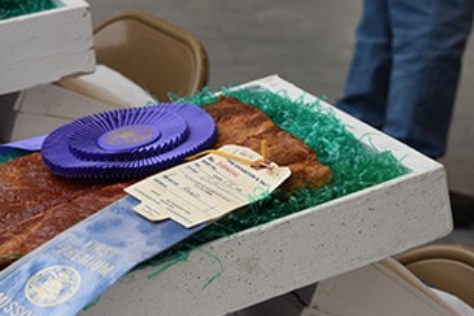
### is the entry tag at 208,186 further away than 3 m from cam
nope

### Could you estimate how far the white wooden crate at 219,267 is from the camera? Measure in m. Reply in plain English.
From the lens, the white wooden crate at 219,267 is about 1.5 m away.

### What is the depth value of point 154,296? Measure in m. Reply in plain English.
The depth of point 154,296 is 1.5 m.

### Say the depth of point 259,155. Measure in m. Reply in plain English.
The depth of point 259,155 is 1.6 m.

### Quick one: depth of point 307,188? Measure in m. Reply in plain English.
The distance from the camera to point 307,188 is 1.6 m.

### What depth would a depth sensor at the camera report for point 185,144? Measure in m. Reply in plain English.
The z-distance from the camera to point 185,144 is 1.6 m.

